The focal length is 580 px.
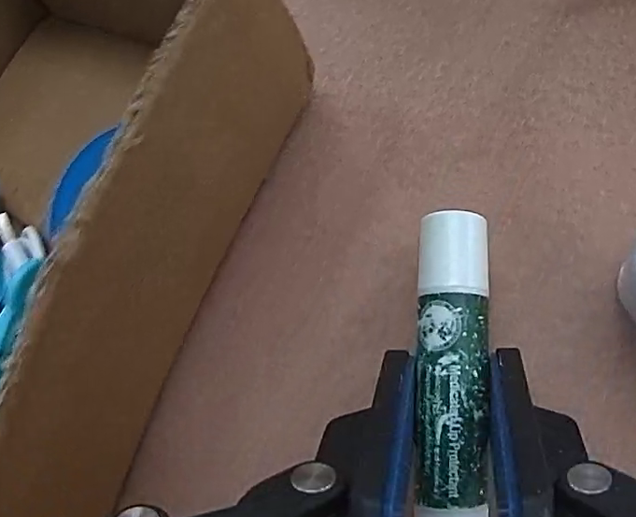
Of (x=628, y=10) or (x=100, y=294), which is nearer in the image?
(x=100, y=294)

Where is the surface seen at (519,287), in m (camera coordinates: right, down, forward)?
(0.049, 0.007, 0.135)

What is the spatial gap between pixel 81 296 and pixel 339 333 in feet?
0.219

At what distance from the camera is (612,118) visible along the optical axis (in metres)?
0.139

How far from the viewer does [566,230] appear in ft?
0.444

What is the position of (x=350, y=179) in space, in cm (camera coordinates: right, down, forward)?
(0.9, -2.2, 15.9)

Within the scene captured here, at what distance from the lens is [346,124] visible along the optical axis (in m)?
0.165

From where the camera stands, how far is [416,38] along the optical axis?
16.6 cm

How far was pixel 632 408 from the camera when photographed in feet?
0.388

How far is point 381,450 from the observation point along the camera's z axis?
90 mm

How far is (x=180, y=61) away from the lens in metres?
0.109

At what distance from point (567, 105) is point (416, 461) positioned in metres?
0.103

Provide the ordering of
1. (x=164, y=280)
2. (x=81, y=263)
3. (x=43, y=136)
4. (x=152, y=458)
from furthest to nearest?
(x=43, y=136) → (x=152, y=458) → (x=164, y=280) → (x=81, y=263)

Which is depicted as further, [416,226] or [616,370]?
[416,226]

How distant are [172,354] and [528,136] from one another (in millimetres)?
113

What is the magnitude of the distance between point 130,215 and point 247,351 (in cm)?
5.6

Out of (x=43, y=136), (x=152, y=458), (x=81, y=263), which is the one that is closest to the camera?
(x=81, y=263)

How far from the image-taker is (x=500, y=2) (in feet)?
0.527

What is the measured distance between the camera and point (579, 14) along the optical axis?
15.1 centimetres

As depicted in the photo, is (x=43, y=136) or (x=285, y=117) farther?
(x=43, y=136)

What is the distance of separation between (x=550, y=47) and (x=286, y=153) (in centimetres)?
8.4

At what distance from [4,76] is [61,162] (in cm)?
7.5

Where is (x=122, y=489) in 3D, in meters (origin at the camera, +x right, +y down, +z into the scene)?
(-0.060, 0.067, 0.154)
